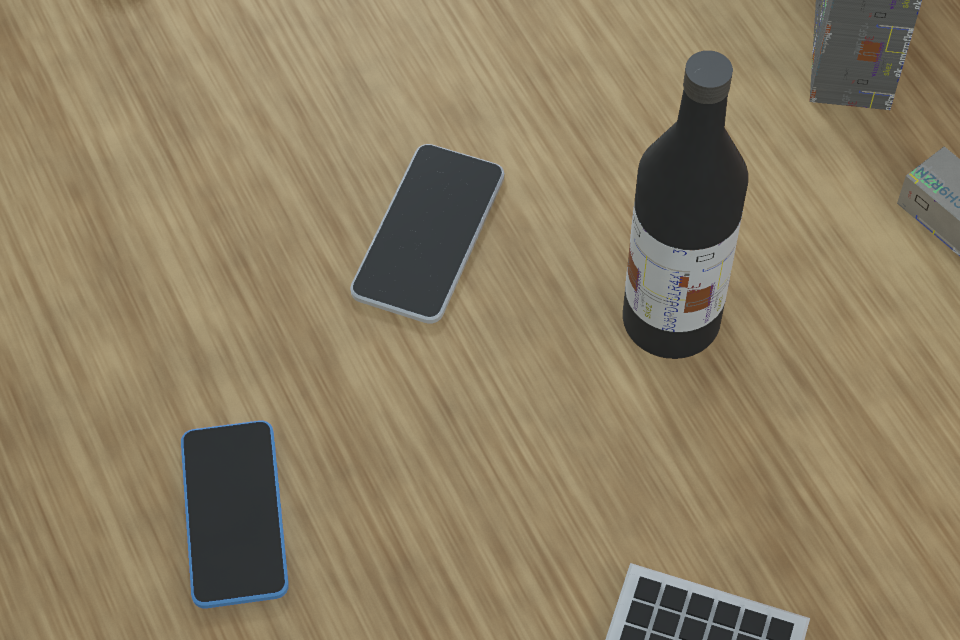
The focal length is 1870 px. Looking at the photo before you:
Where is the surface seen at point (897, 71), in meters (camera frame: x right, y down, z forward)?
(0.334, -0.199, 1.499)

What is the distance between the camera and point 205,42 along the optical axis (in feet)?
5.204

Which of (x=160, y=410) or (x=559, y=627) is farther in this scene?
(x=160, y=410)

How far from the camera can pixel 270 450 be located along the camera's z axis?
137.5cm

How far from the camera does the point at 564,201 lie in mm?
1498

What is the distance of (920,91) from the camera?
1.552 m

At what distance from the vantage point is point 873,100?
1.533 metres

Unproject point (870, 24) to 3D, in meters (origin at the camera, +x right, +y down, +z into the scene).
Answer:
(0.304, -0.230, 1.456)

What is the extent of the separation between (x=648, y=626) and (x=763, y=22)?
566mm

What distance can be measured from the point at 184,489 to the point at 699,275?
1.322 feet

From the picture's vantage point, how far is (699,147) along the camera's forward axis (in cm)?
122.9

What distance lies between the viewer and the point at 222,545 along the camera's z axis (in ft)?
4.382

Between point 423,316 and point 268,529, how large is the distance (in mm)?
209

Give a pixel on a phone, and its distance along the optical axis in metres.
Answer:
[233,515], 1.348 metres

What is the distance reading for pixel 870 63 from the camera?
4.904 ft

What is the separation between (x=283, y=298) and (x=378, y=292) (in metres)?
0.075

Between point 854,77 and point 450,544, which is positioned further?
point 854,77
